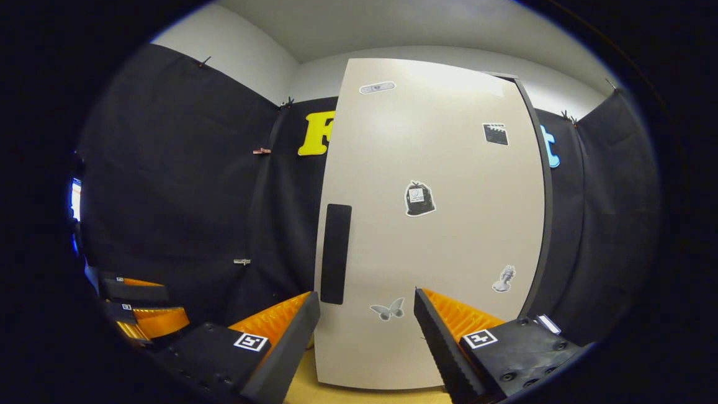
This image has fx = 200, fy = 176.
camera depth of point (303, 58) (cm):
129
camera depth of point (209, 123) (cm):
73
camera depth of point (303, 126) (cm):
101
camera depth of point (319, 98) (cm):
104
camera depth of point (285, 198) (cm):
95
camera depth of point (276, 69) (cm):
113
